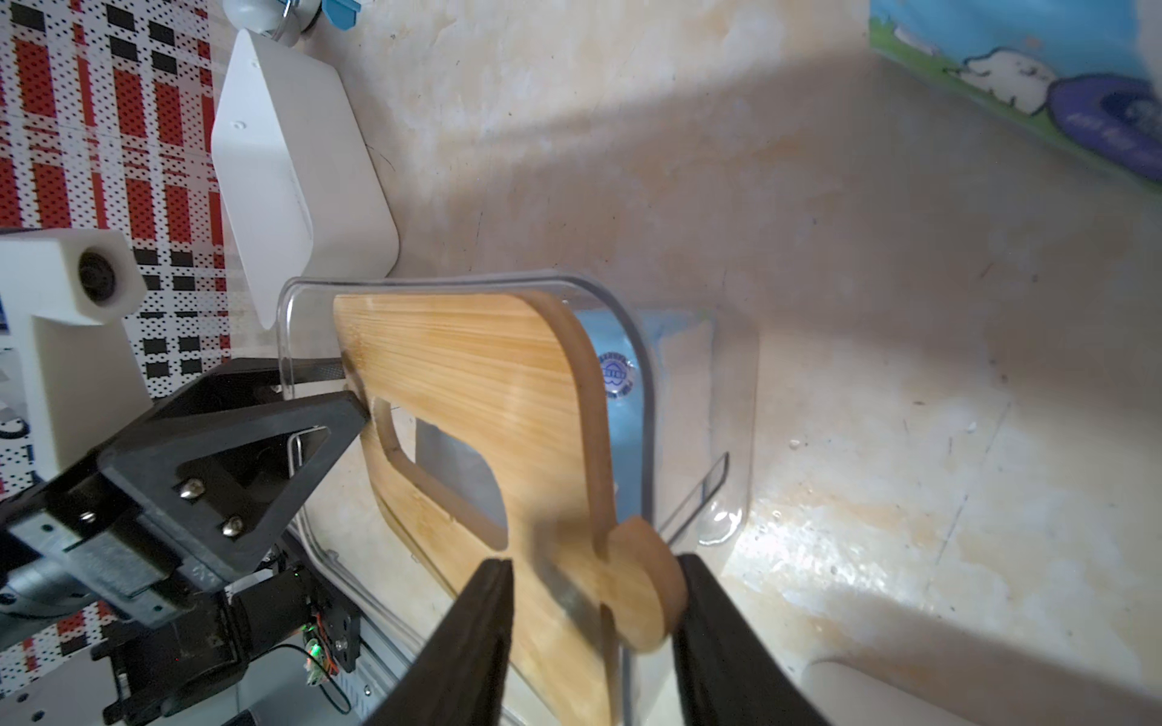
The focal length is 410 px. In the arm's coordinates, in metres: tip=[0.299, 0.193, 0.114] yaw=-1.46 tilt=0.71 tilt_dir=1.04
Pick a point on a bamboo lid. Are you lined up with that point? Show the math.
Bamboo lid: pixel (479, 370)
Going straight down, the gripper lands at: (587, 588)
Offset right in the image ≈ -0.027 m
Offset up in the image ≈ 0.047 m
Image right, in the arm's axes = (cos(yaw), sin(yaw)) = (cos(-1.46), sin(-1.46)) = (0.111, -0.994)
Image up, in the arm's axes = (-sin(yaw), cos(yaw)) = (0.994, 0.111)
Move = offset right × image right + offset up × image up = -0.027 × (0.111, -0.994) + 0.047 × (0.994, 0.111) = (0.044, 0.032) m
Target = tip + move = (0.299, 0.193) + (0.044, 0.032) = (0.343, 0.225) m
Length of the move = √(0.044² + 0.032²) = 0.054 m
Lined up (within 0.02 m)? 0.054 ≥ 0.02, so no
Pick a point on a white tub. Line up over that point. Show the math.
White tub: pixel (295, 170)
Going straight down, the gripper lands at: (587, 588)
Offset right in the image ≈ -0.258 m
Offset up in the image ≈ 0.151 m
Image right, in the arm's axes = (cos(yaw), sin(yaw)) = (cos(-1.46), sin(-1.46)) = (0.111, -0.994)
Image up, in the arm's axes = (-sin(yaw), cos(yaw)) = (0.994, 0.111)
Move = offset right × image right + offset up × image up = -0.258 × (0.111, -0.994) + 0.151 × (0.994, 0.111) = (0.121, 0.273) m
Target = tip + move = (0.299, 0.193) + (0.121, 0.273) = (0.420, 0.466) m
Length of the move = √(0.121² + 0.273²) = 0.299 m
Lined up to begin with (within 0.02 m)? 0.299 ≥ 0.02, so no
